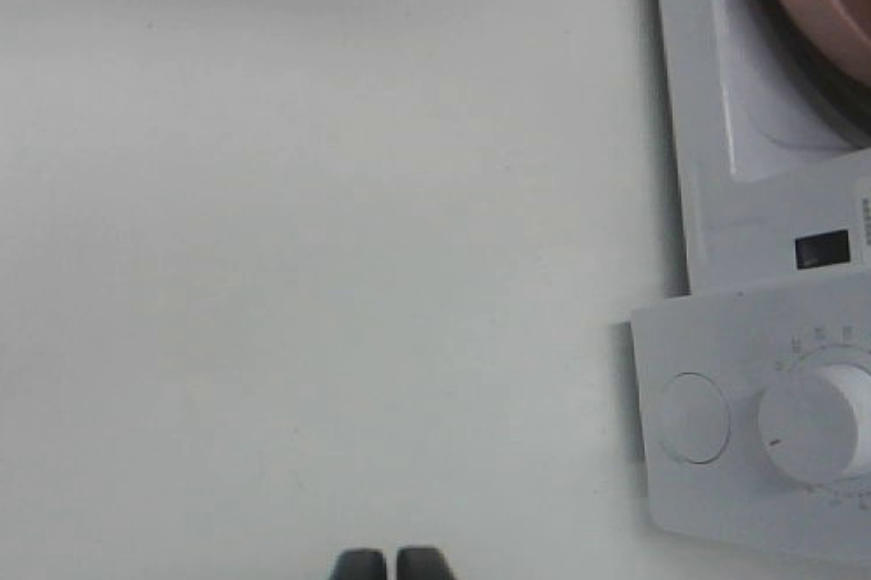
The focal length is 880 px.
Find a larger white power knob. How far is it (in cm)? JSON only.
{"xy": [826, 420], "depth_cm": 27.6}
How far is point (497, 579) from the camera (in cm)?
35.3
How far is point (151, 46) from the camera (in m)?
0.294
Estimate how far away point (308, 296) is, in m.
0.314
